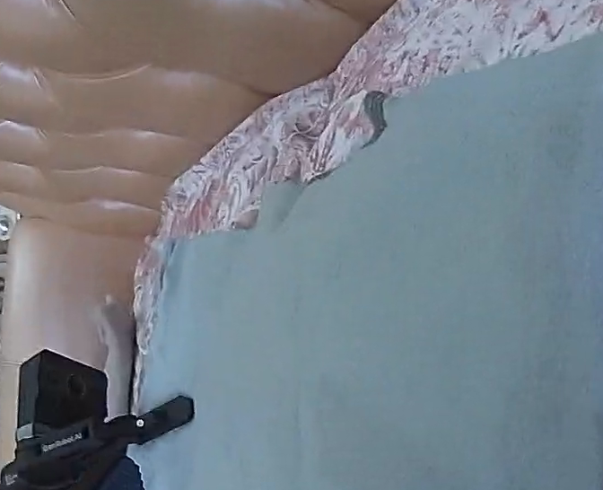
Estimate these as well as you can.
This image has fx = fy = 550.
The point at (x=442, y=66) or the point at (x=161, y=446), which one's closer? point at (x=442, y=66)
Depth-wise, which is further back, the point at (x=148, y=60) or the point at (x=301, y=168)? point at (x=148, y=60)
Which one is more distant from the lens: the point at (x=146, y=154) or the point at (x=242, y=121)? point at (x=146, y=154)
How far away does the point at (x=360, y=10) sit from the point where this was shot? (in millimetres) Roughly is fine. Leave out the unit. 312
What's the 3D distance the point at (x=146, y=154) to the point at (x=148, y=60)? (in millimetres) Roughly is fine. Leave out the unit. 202
